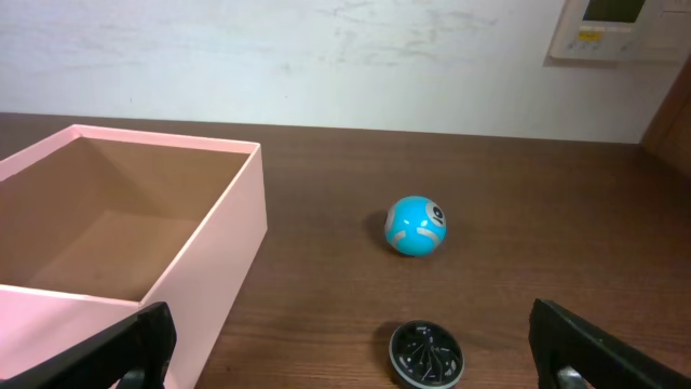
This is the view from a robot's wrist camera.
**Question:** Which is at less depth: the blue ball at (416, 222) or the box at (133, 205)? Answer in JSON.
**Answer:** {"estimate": "blue ball"}

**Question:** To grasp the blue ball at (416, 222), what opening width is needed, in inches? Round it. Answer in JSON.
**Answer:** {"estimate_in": 2}

